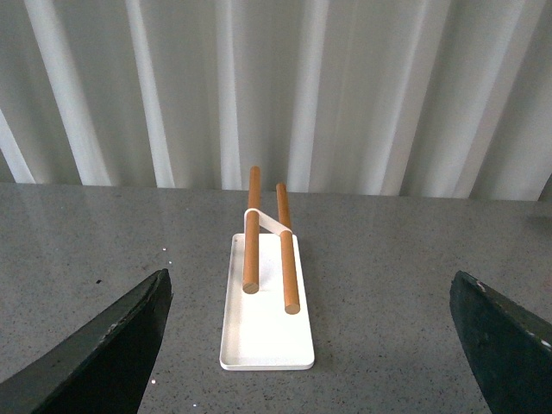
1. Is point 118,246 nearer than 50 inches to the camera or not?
yes
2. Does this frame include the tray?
yes
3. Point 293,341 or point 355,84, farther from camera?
point 355,84
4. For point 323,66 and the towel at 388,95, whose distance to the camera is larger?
not in the image
